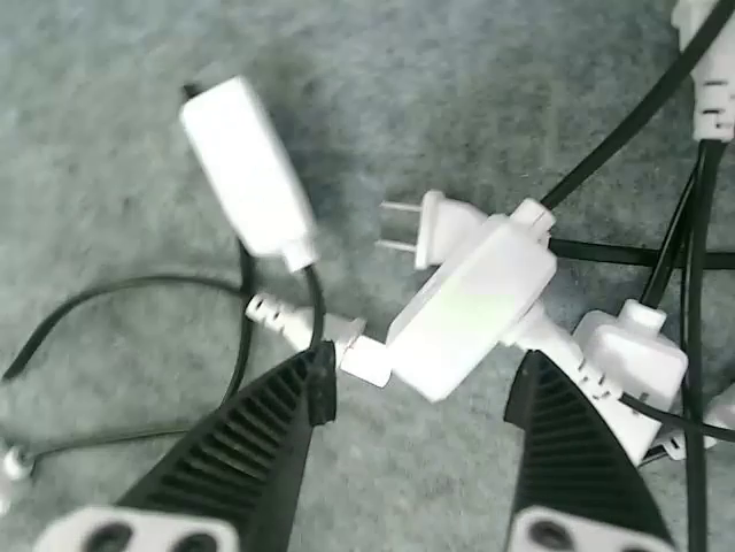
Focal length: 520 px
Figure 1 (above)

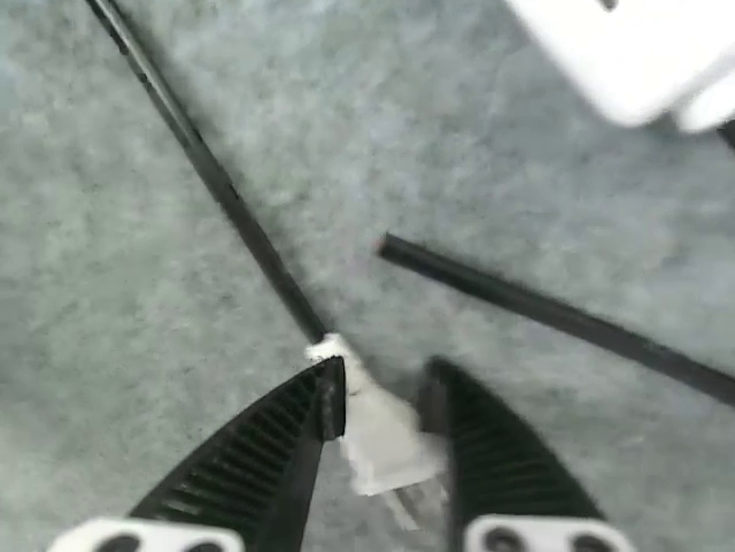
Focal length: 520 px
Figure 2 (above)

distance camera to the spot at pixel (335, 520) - 16 centimetres
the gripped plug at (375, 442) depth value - 12 centimetres
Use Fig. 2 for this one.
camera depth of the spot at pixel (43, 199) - 13 centimetres
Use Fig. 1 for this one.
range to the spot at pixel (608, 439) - 9 centimetres
